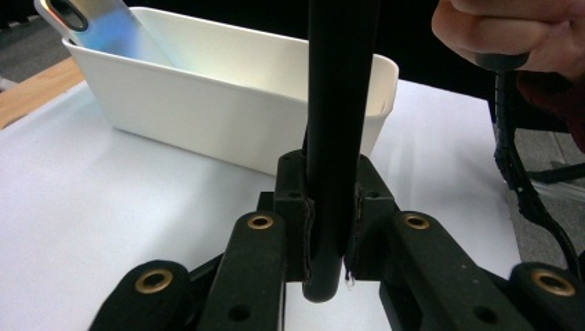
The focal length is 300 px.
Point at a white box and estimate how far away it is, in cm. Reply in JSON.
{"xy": [218, 106], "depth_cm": 23.6}
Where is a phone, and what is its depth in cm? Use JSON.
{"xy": [95, 24], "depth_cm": 26.1}
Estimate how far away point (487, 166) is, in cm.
31.5
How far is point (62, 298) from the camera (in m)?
0.196
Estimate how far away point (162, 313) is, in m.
0.051
